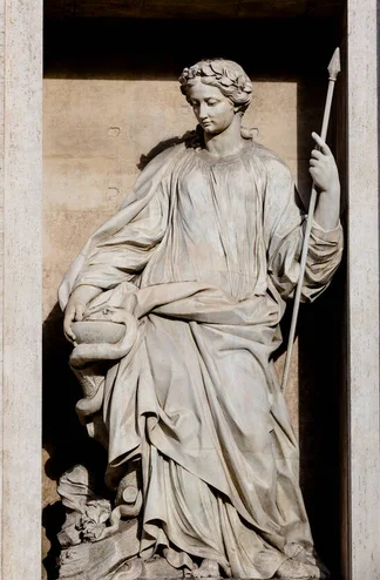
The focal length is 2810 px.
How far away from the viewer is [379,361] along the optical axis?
50.2 ft

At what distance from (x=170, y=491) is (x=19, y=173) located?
1.94 meters

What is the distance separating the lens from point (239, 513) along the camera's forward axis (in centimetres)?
1512

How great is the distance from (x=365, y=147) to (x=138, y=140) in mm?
1532

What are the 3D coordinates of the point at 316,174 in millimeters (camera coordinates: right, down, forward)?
(694, -636, 15449)

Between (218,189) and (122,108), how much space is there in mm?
1065

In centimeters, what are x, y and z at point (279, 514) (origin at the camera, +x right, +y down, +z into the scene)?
(49, 123, 1532)

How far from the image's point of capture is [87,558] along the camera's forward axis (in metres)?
15.2

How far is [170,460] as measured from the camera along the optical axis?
49.4 ft

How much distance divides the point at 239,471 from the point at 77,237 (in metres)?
1.94

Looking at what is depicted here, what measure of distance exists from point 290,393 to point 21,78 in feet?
7.85

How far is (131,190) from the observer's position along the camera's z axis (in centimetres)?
1586

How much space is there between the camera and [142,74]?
16443mm

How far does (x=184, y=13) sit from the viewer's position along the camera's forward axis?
1609 centimetres

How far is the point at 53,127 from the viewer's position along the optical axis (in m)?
16.4

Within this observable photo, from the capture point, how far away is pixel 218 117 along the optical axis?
51.3 feet

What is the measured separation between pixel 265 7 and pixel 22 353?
2.50 m

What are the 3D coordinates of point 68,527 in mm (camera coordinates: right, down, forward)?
(-668, 1306, 15424)
